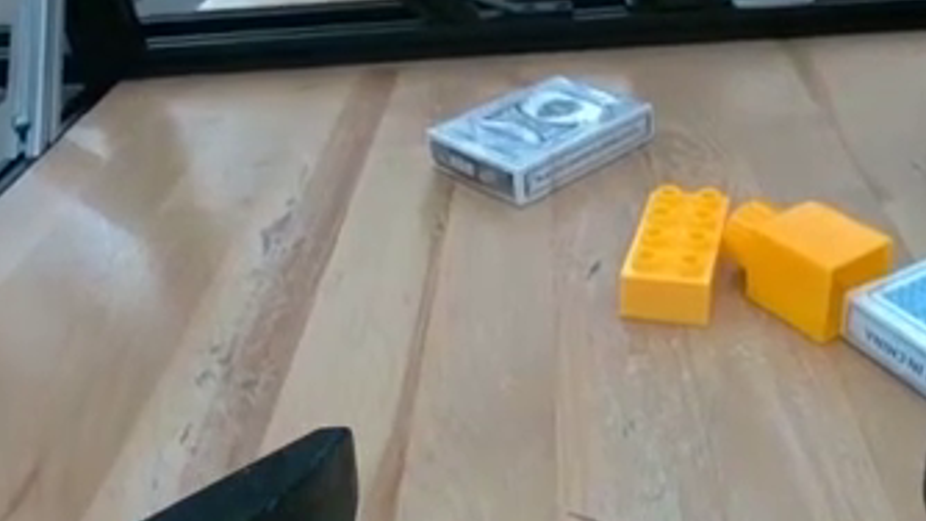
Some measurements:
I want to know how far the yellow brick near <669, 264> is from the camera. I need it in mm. Around 322 mm.
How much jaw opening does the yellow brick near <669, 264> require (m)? About 0.031 m.
